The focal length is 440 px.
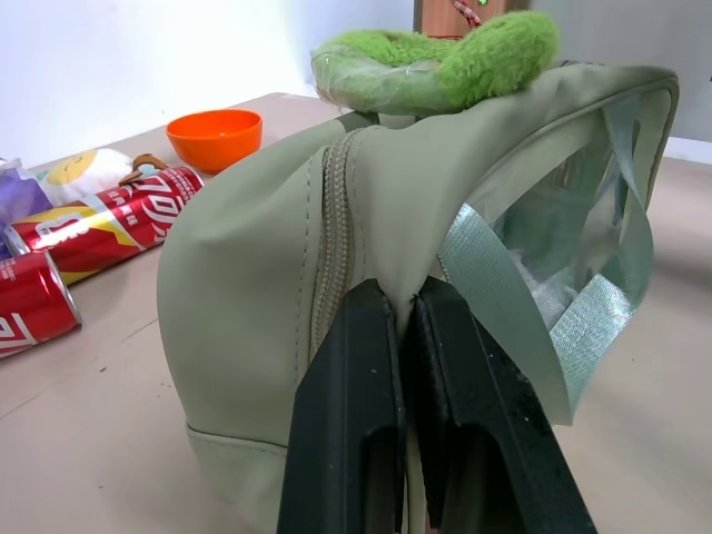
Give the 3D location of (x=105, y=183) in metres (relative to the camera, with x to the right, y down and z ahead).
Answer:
(-0.210, -0.069, 0.362)

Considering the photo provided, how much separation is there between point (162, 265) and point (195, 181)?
27.2 centimetres

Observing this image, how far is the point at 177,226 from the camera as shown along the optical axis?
0.417 feet

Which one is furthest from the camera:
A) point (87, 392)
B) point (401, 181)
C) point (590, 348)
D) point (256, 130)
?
point (256, 130)

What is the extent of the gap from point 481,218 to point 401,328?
37mm

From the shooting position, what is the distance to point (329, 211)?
105 mm

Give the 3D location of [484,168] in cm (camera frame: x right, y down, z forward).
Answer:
(3.2, -2.4, 10.9)

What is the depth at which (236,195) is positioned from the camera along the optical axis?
123 millimetres

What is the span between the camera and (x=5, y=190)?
0.319m

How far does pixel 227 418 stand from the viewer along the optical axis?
0.129 metres

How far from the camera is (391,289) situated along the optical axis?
87 millimetres

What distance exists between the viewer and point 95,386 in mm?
255

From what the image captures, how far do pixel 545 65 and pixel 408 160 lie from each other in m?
0.049

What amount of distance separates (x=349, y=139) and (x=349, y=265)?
0.033 metres

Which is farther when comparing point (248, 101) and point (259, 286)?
point (248, 101)

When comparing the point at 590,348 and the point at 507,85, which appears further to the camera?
the point at 590,348

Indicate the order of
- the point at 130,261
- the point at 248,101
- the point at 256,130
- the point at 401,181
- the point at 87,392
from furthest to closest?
the point at 248,101 → the point at 256,130 → the point at 130,261 → the point at 87,392 → the point at 401,181

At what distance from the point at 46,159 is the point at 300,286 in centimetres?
58.1

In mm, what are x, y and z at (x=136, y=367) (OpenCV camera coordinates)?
(-135, 63, 266)

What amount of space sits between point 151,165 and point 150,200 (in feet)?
0.197

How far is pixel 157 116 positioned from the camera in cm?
64.5

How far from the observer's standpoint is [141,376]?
0.260 meters

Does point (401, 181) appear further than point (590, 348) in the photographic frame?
No
